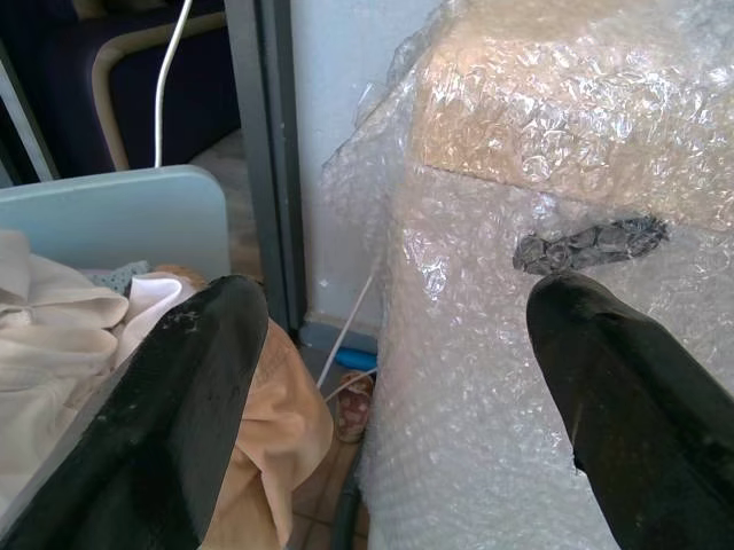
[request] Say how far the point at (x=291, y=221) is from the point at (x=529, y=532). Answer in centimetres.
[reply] Estimated: 73.5 centimetres.
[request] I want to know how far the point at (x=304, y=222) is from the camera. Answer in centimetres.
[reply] 94.5 centimetres.
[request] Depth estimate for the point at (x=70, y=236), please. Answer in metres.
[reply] I'd say 0.440 metres.
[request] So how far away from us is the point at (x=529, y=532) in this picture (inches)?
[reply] The depth is 10.2 inches.
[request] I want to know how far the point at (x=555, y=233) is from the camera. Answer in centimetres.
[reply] Roughly 17.9 centimetres from the viewpoint.
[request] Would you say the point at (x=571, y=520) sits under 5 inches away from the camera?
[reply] Nope
